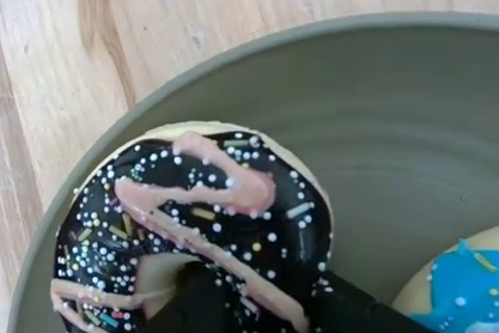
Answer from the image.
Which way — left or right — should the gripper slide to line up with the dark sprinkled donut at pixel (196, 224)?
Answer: left
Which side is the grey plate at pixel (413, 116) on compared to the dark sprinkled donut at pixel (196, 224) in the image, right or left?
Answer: right
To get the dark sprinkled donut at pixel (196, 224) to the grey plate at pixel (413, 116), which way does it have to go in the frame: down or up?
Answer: up
